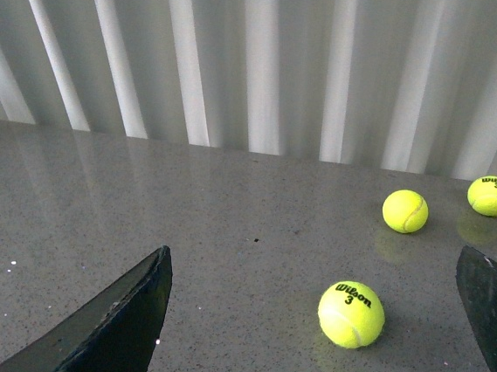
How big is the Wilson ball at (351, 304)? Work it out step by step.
True size: about 6.7 cm
Edge pixels: (351, 281), (351, 347)
Apparent size = 347 - 281 = 66 px
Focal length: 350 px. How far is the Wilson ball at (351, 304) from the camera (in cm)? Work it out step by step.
Depth = focal length * true size / apparent size = 350 * 6.7 / 66 = 35.5 cm
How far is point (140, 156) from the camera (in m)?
0.740
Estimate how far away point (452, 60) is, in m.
0.591
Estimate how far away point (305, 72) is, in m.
0.659
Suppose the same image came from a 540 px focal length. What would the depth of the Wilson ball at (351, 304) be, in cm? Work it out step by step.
Depth = focal length * true size / apparent size = 540 * 6.7 / 66 = 54.8 cm
